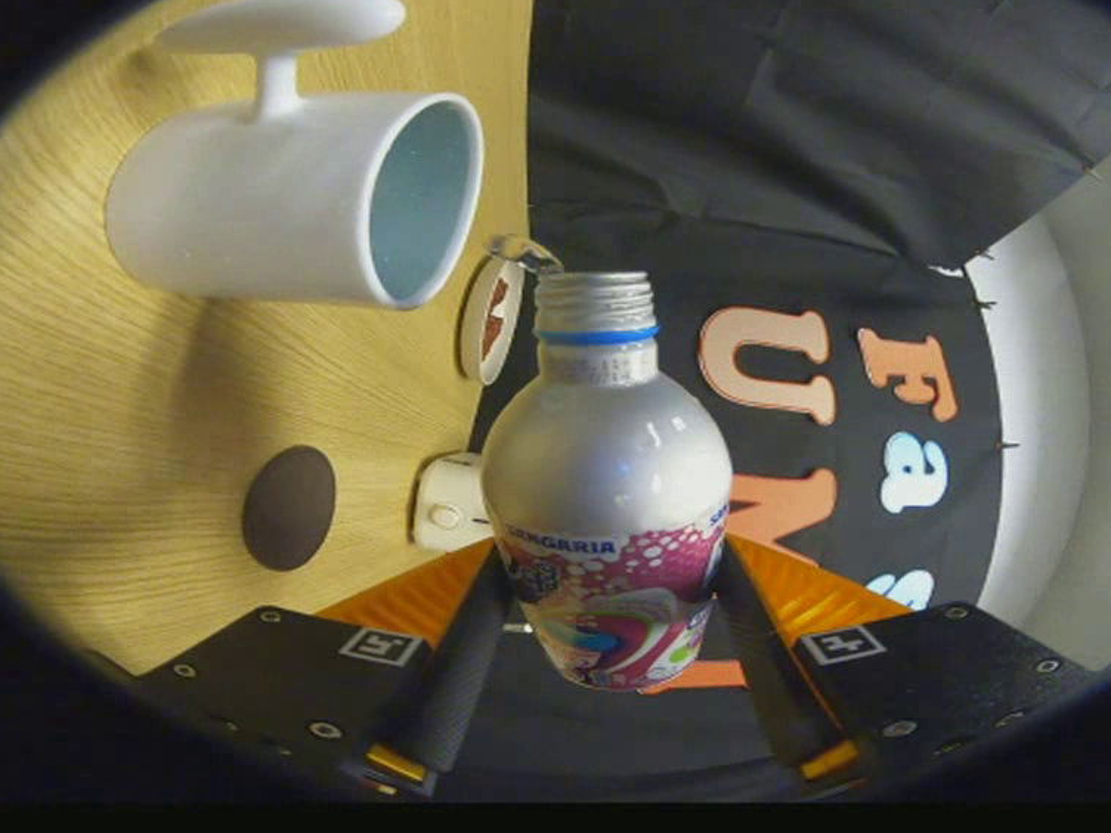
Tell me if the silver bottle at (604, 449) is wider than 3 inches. no
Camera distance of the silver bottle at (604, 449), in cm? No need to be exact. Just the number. 10
